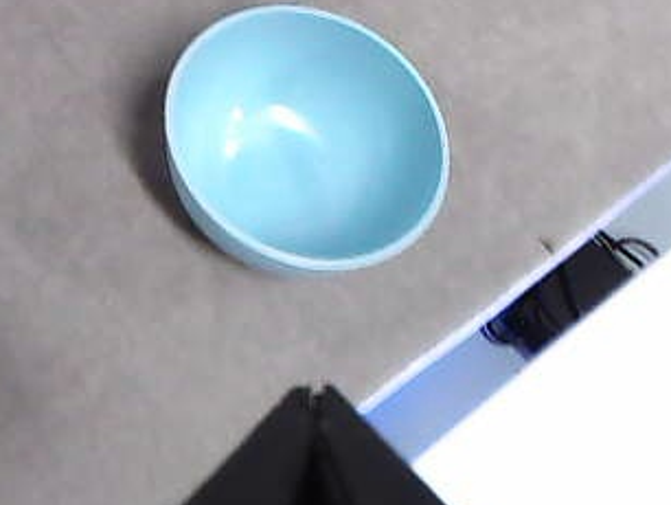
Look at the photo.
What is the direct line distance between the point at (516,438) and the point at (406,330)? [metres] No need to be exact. They're about 0.07 m apart.
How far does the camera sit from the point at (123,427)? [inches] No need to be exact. Around 15 in.
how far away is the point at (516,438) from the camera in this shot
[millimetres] 440 mm from the camera.
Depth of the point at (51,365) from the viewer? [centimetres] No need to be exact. Roughly 38 cm.
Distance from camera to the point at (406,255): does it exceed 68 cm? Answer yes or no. no
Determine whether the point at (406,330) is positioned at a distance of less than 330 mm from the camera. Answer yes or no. no
